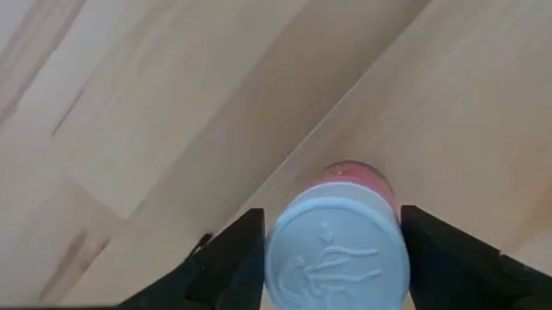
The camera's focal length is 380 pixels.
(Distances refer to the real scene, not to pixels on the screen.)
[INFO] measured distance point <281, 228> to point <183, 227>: 16.4 centimetres.
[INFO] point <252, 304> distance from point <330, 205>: 3.0 centimetres.
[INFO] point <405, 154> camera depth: 17.1 centimetres.
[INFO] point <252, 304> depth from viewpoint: 8.8 centimetres.
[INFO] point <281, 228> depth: 9.0 centimetres.
